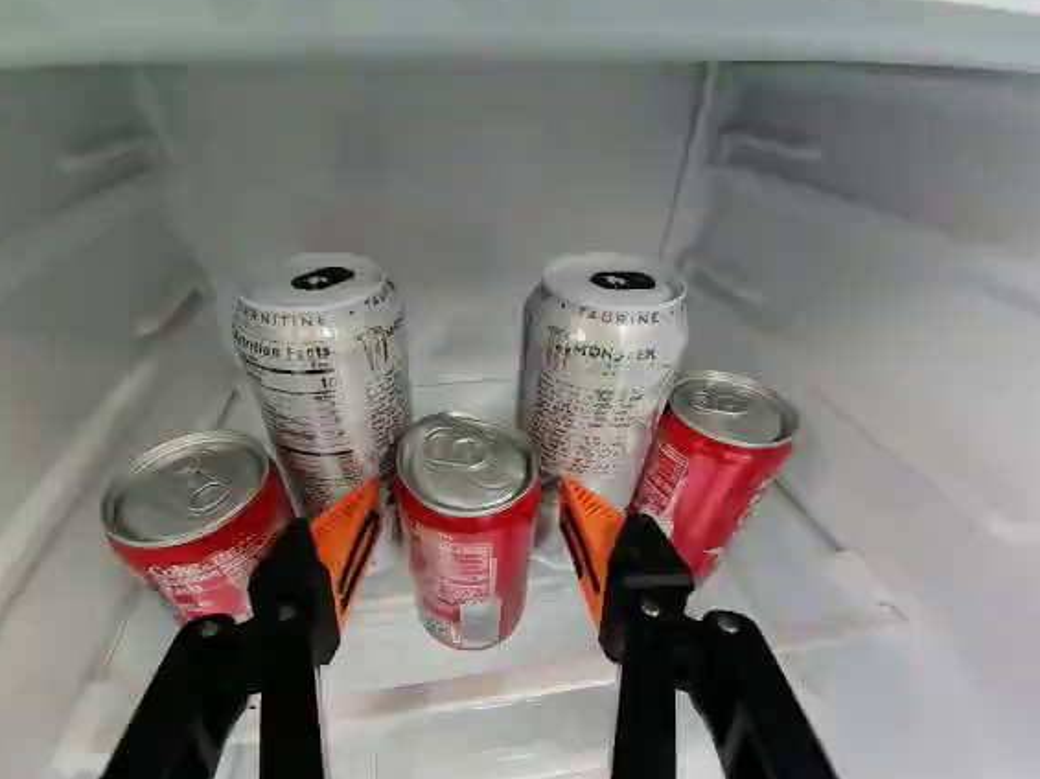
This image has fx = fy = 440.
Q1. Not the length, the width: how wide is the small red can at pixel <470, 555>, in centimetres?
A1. 5.0 centimetres

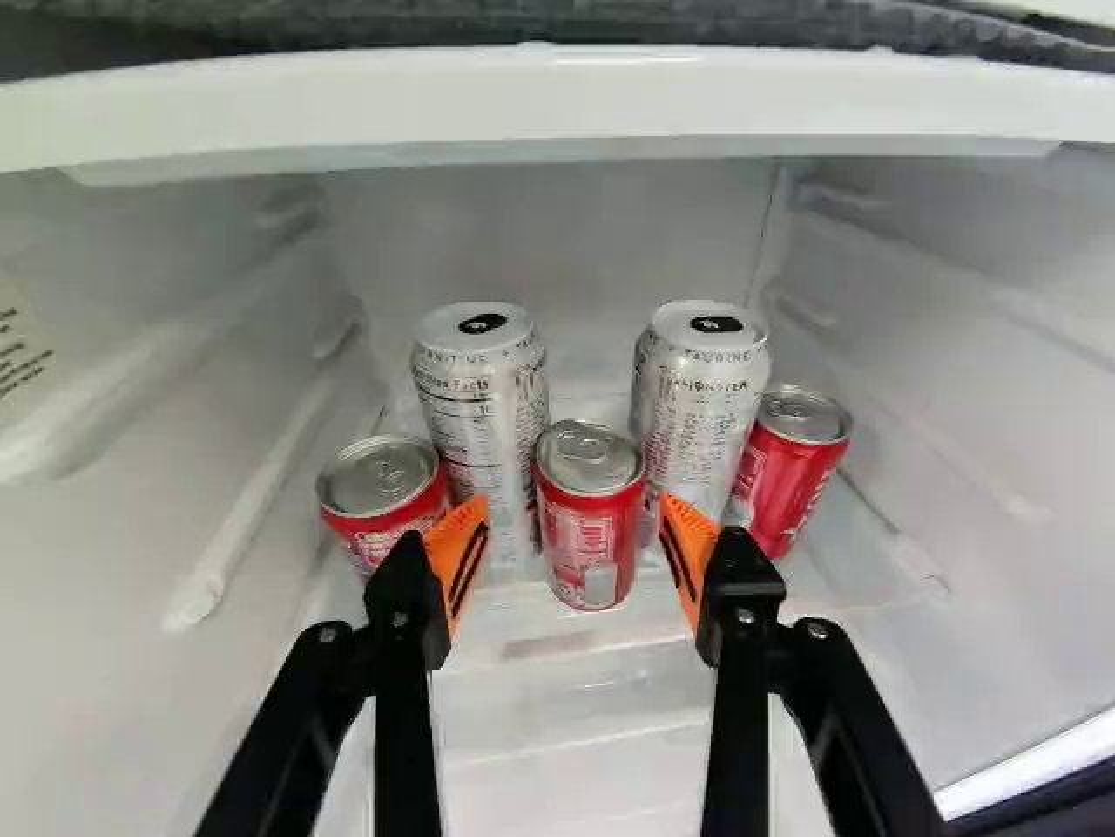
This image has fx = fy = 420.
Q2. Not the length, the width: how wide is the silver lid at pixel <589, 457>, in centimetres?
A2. 5.0 centimetres

